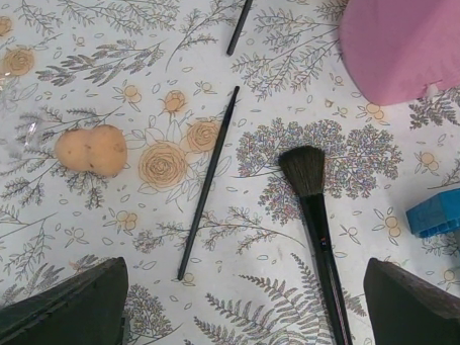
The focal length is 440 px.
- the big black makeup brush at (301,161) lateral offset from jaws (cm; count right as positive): 4.2
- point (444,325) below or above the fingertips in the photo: below
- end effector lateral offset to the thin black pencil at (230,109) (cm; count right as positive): -1.4
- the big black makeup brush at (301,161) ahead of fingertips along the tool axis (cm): 16.5
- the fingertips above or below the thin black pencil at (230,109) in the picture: below
